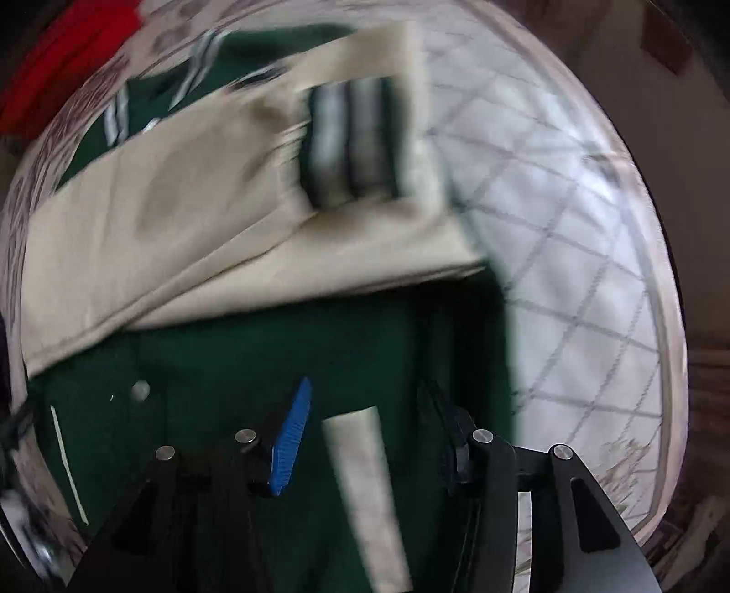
What is the distance between the camera and the green jacket at (283,346)? Give it in centimeters. Number only.

14.5

Estimate the distance from the camera to point (471,345). Give it in centimeters. Number only.

14.2

What is the distance between point (471,345) and the green jacket at (283,346), measured point to point? Give it in centimeters. Number only.

10.2

How far away from the viewer does point (344,491) sit? Give it in centimeters. Number only.

13.4

